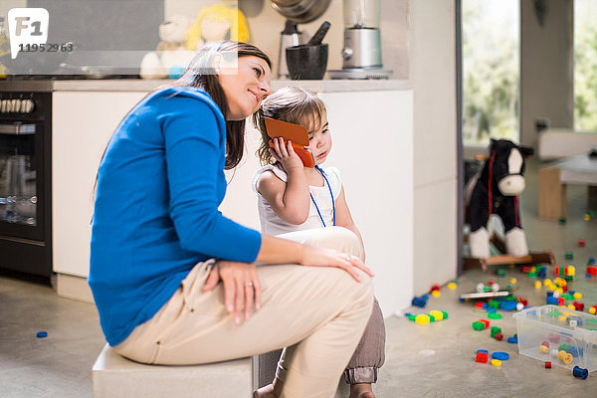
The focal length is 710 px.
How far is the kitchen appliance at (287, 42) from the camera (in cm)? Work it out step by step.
Edges: (291, 21), (286, 78)
True size ≈ 25.6 cm
Size in pixels = √((291 − 286)² + (78 − 21)²) = 57 px
Depth = focal length × true size ÷ size in pixels = 710 × 25.6 ÷ 57 = 318.9 cm
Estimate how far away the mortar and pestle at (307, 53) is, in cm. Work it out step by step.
Edges: (322, 22), (322, 79)
True size ≈ 21.4 cm
Size in pixels = 79 − 22 = 57 px
Depth = focal length × true size ÷ size in pixels = 710 × 21.4 ÷ 57 = 266.6 cm
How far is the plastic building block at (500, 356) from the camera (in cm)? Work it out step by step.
Edges: (491, 355), (509, 356)
True size ≈ 6.3 cm
Size in pixels = √((509 − 491)² + (356 − 355)²) = 18 px
Depth = focal length × true size ÷ size in pixels = 710 × 6.3 ÷ 18 = 248.5 cm
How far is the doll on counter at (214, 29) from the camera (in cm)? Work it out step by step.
Edges: (186, 37), (249, 28)
True size ≈ 23.5 cm
Size in pixels = √((249 − 186)² + (37 − 28)²) = 64 px
Depth = focal length × true size ÷ size in pixels = 710 × 23.5 ÷ 64 = 260.7 cm
